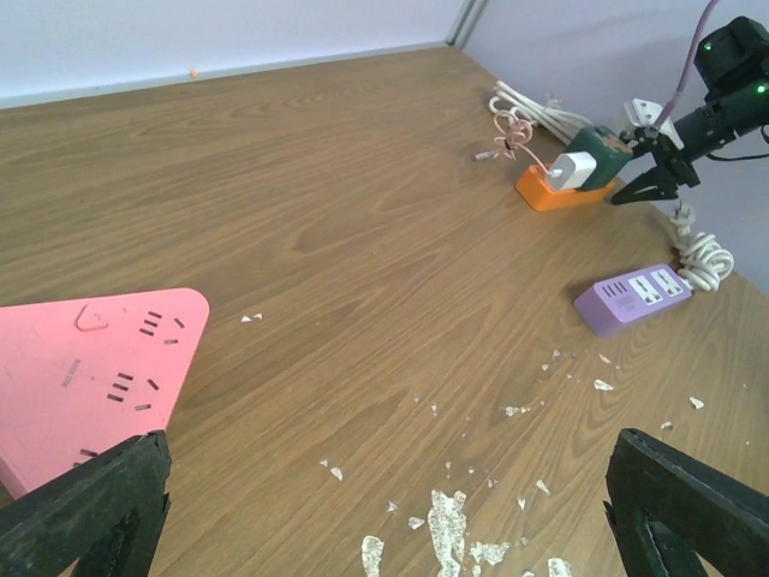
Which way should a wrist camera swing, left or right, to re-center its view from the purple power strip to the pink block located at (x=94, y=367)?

left

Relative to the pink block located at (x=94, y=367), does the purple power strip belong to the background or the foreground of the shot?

the background

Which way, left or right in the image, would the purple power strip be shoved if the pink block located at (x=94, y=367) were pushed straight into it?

right

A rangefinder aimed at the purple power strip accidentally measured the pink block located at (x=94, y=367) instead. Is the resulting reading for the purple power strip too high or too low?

too low

